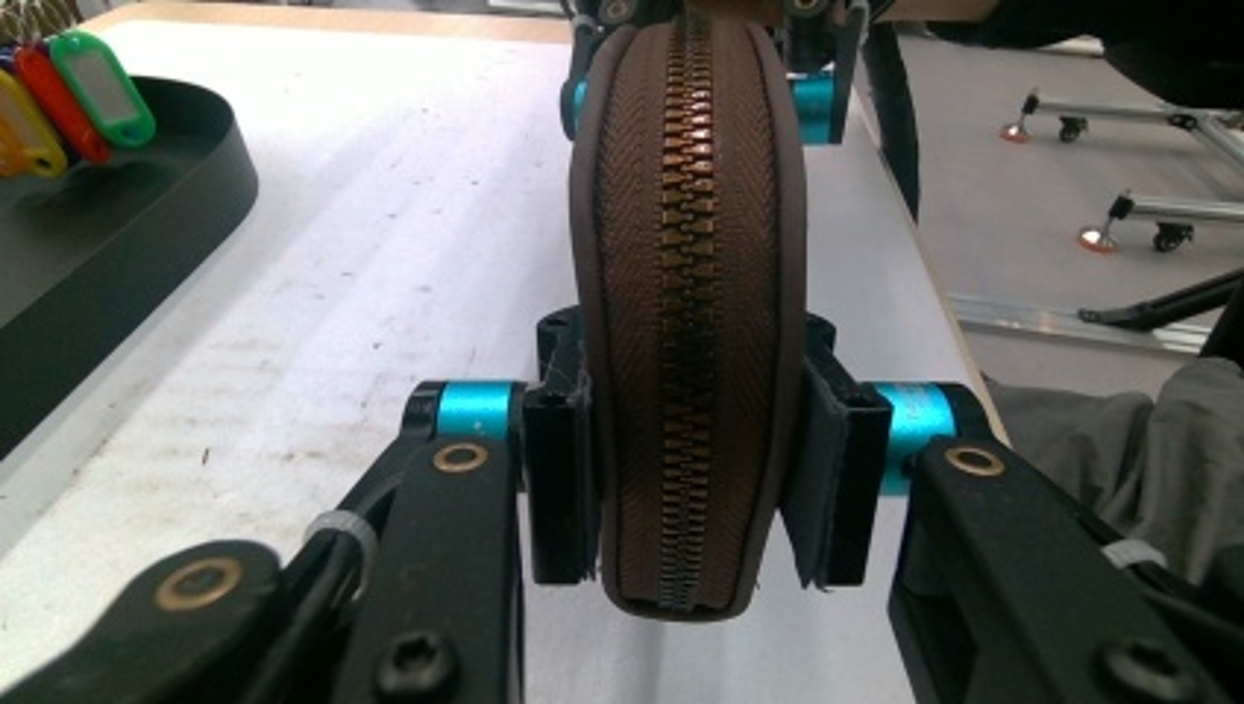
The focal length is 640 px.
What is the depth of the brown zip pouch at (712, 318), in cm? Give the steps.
Actual span: about 2.7 cm
Endpoints: (585, 318), (802, 318)
Apparent span = 802 - 585 = 217 px
Distance = focal length * actual span / apparent span = 640 * 2.7 / 217 = 8.0 cm
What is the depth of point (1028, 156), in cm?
177.5
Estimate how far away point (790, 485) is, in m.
0.09
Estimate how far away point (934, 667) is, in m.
0.07
